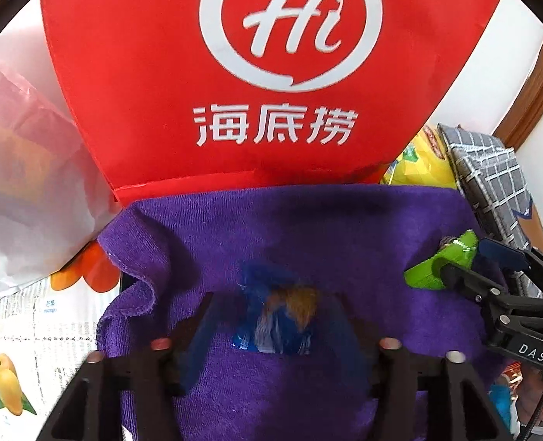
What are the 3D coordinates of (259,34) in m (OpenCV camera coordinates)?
(-0.006, -0.082, 0.081)

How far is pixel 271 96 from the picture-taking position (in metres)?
0.11

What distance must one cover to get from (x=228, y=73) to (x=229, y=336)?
0.501 feet

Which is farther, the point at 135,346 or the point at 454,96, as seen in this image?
the point at 454,96

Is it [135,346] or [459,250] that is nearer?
[135,346]

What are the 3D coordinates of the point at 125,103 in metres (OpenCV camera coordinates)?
(-0.072, -0.059, 0.091)

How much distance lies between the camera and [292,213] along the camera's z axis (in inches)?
7.19

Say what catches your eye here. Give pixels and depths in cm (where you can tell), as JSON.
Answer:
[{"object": "purple towel", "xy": [279, 231], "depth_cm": 18.4}, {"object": "small blue snack packet", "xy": [279, 324], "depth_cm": 13.3}, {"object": "red Haidilao bag", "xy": [248, 84], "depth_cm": 10.3}, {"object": "green packet", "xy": [426, 273], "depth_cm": 16.4}, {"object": "white plastic bag", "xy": [19, 181]}]

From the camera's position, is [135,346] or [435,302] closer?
[135,346]

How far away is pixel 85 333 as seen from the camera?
0.406ft

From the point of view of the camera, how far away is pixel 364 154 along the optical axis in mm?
161

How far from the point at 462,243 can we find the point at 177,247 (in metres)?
0.22

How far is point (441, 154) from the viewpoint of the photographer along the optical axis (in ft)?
0.79

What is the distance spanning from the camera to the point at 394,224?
0.20m

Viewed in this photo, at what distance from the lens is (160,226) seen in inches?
6.06

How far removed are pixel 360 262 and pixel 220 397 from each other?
0.483 feet

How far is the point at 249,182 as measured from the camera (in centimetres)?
16.5

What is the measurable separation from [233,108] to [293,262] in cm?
11.5
